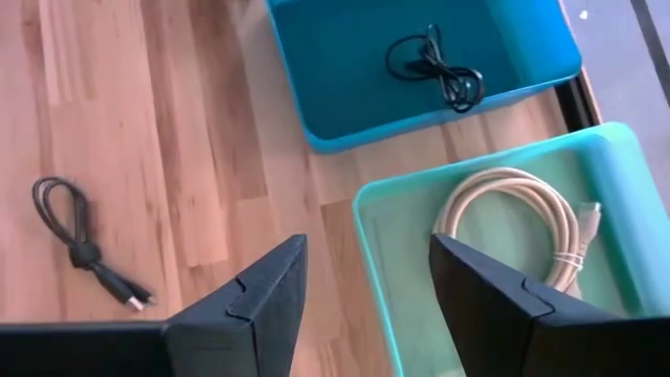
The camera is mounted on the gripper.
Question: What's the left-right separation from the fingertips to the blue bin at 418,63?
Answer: About 0.064 meters right.

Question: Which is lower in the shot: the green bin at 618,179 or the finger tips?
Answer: The finger tips are lower in the shot.

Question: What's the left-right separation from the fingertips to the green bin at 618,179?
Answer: About 0.242 meters right.

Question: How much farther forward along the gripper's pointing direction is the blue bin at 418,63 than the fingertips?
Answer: I'd say 0.259 meters.

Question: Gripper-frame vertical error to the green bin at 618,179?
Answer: Shift 0.044 meters down.

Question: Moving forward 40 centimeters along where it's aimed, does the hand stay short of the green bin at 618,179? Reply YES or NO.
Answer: NO

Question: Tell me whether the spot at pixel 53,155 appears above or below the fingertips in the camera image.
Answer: The spot at pixel 53,155 appears above the fingertips in the camera image.

